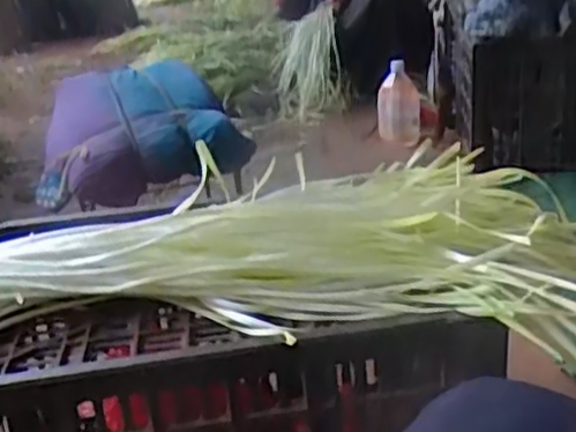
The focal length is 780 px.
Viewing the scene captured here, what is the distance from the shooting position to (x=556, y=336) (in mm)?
581

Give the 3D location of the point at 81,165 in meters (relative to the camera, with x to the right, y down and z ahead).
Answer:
(-0.295, -0.072, 1.112)

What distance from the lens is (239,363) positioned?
579 millimetres

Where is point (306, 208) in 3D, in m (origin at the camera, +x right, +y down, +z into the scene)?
(0.017, -0.007, 0.716)

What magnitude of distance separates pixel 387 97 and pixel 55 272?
4.390 ft

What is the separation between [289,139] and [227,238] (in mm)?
1369

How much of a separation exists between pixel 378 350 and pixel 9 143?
1.984 metres

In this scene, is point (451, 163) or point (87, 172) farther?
point (87, 172)

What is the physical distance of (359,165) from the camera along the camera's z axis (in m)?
1.917

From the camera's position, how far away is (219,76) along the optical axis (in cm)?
252.3

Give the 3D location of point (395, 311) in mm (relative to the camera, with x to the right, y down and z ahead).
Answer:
(88, 78, 642)

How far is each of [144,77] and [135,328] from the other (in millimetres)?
707

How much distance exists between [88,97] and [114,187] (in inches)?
7.15

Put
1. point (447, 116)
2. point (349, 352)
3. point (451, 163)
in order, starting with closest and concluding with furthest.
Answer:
point (349, 352), point (451, 163), point (447, 116)

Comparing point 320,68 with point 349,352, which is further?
point 320,68

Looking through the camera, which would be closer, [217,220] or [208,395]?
[208,395]

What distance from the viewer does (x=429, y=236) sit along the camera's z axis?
2.198ft

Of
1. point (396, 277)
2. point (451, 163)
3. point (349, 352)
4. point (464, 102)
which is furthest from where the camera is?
point (464, 102)

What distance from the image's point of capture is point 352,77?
7.663 feet

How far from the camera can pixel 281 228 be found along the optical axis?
0.696 meters

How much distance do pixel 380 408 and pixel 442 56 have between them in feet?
5.009

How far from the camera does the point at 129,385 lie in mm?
583

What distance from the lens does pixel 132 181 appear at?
1140 millimetres
